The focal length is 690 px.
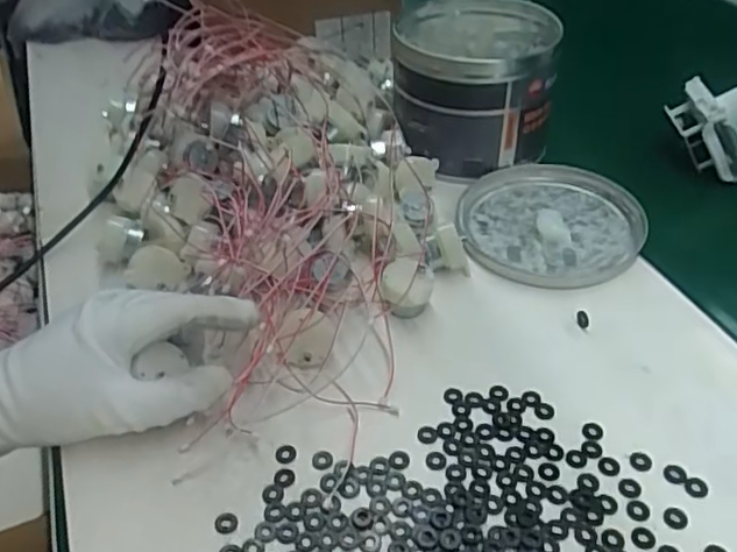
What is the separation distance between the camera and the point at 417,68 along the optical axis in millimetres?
497

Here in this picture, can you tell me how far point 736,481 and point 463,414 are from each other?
138 mm

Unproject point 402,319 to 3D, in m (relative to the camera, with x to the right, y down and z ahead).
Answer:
(0.021, 0.027, 0.435)

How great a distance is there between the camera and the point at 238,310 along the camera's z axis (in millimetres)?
385

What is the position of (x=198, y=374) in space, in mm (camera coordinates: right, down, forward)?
(-89, 51, 361)

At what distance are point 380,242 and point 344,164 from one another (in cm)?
6.6

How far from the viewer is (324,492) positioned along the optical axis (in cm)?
34.6

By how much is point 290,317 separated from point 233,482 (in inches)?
3.78

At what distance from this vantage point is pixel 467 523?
330 mm

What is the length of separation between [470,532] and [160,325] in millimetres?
188

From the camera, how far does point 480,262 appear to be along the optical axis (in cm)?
47.3

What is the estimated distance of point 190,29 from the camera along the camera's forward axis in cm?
51.8

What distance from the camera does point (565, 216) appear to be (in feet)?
1.668

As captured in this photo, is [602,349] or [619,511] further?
[602,349]

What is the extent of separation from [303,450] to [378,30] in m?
0.430

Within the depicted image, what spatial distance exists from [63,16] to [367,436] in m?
0.646

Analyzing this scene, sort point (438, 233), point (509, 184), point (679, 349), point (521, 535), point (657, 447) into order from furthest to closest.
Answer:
1. point (509, 184)
2. point (438, 233)
3. point (679, 349)
4. point (657, 447)
5. point (521, 535)

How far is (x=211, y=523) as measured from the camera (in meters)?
0.333

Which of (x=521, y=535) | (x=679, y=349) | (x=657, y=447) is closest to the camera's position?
(x=521, y=535)

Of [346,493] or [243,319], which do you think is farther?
[243,319]

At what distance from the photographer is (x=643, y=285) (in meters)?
0.456

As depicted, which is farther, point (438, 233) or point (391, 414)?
point (438, 233)

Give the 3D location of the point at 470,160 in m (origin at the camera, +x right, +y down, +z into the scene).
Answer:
(0.078, -0.089, 0.529)
